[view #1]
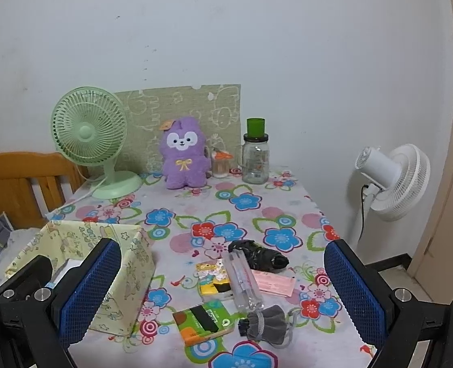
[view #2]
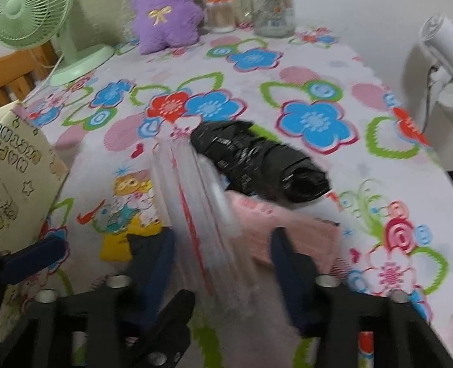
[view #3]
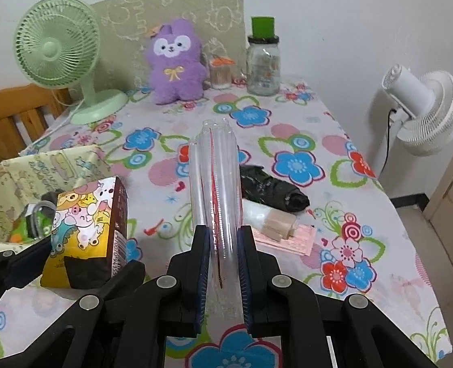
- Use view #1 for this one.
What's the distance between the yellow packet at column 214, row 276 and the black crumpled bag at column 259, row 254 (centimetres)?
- Close to 8.8cm.
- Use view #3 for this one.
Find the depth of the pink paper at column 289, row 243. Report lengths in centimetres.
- The pink paper at column 289, row 243 sits about 26.6cm away.
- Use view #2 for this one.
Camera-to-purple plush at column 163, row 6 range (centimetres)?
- Around 36.5cm.
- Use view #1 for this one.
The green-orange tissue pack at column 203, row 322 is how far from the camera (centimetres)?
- Somewhere near 29.7cm.
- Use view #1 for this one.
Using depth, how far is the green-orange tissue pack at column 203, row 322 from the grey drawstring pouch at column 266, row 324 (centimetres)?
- It comes to 8.3cm.
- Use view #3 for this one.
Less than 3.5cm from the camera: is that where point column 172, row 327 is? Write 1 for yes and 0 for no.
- 0
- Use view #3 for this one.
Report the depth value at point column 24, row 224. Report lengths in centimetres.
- Approximately 25.9cm.
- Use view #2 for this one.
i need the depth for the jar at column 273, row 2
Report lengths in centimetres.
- I'd estimate 34.3cm.
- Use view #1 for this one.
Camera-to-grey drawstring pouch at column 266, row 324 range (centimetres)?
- I'd estimate 28.1cm.
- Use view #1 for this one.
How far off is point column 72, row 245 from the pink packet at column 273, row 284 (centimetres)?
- Best guess: 36.9cm.
